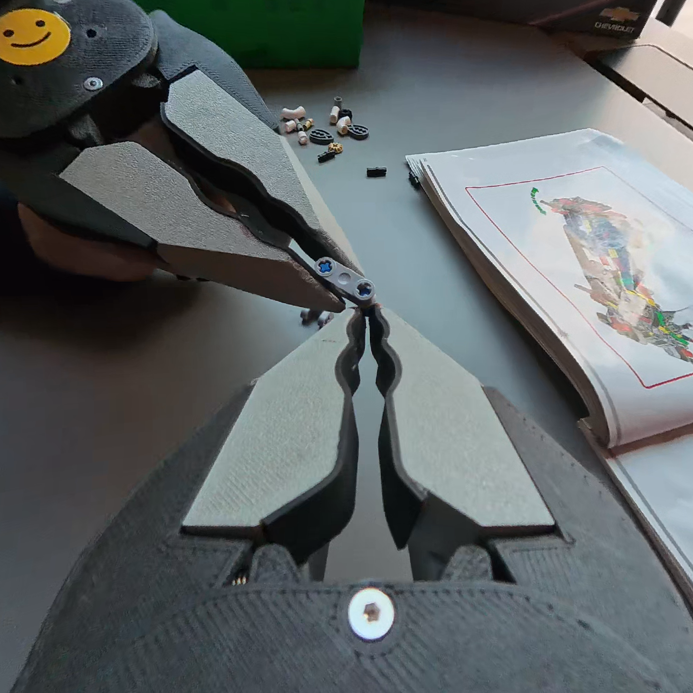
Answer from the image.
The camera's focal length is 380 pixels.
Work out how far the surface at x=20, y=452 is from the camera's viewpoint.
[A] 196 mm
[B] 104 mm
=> [A] 196 mm
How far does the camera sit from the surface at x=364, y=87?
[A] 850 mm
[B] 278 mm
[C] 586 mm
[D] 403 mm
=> [D] 403 mm
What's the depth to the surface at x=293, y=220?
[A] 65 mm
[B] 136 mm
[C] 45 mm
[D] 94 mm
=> [B] 136 mm
